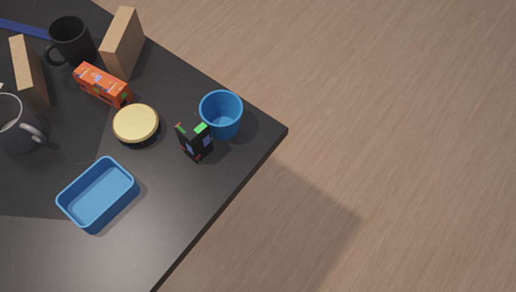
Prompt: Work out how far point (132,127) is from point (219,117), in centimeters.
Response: 16.4

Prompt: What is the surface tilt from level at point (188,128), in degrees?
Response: 0

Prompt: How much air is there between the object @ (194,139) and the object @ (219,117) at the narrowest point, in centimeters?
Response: 0.7

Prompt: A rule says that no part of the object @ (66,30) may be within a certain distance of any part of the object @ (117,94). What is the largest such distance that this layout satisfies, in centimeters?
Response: 2.8

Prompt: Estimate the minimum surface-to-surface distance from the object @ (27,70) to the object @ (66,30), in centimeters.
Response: 2.3

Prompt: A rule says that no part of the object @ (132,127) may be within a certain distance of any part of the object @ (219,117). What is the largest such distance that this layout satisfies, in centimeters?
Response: 8.4

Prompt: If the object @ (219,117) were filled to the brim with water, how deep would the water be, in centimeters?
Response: 6.8

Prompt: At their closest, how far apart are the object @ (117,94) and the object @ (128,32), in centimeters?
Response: 1.6

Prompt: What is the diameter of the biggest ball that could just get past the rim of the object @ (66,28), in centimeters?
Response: 6.8

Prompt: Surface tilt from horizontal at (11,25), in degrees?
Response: 0

